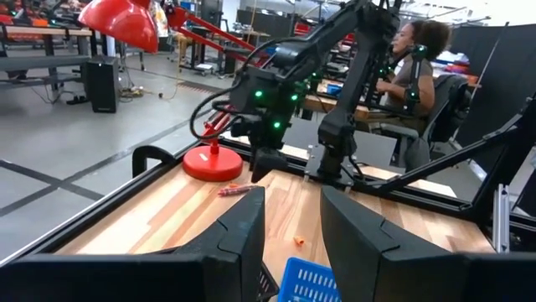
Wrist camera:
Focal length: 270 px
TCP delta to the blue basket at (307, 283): 42 mm right / 245 mm down / 196 mm forward
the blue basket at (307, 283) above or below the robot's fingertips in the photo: below
